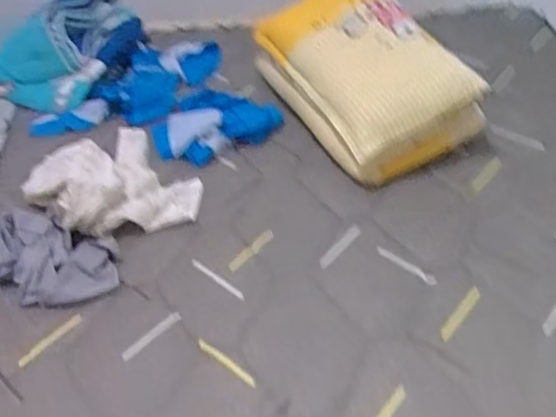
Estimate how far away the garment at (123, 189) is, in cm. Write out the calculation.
Opposite edges: (54, 219), (200, 179)
Actual size ≈ 28.0 cm
Size in pixels = √((200 − 54)² + (219 − 179)²) = 151 px
Focal length ≈ 580 px
Distance = focal length × actual size ÷ size in pixels = 580 × 28.0 ÷ 151 = 107.5 cm
